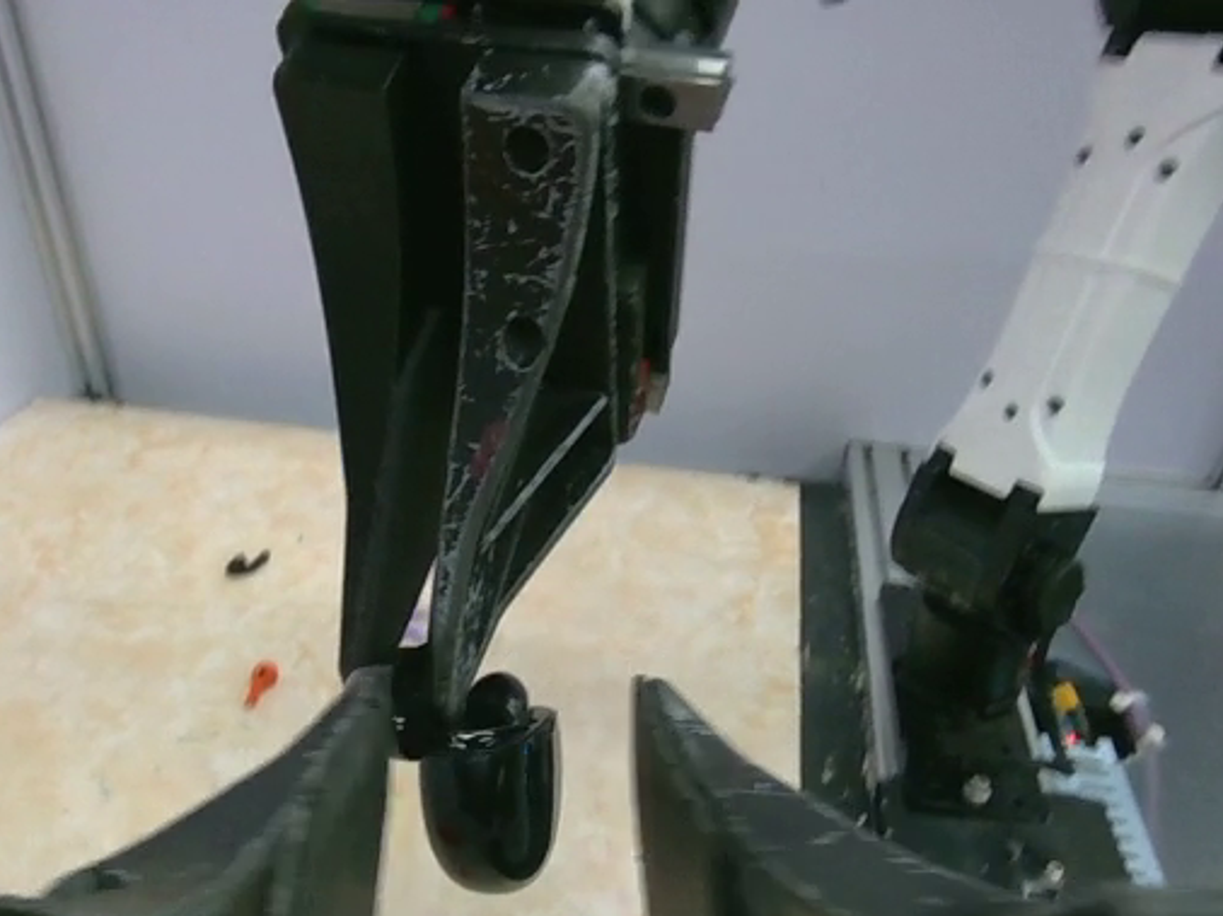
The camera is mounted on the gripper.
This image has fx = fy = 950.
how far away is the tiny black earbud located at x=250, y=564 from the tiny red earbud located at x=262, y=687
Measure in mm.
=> 137 mm.
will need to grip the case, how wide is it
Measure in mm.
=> 28 mm.
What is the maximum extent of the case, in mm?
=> 44 mm.
